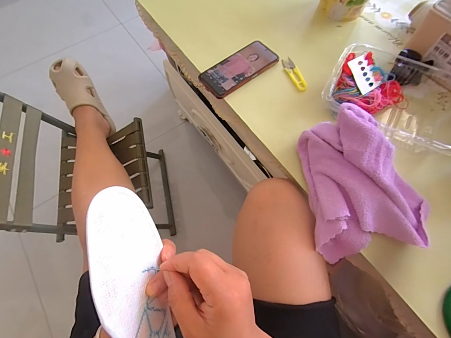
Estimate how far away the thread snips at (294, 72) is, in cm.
50.6
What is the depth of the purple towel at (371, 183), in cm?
38.0
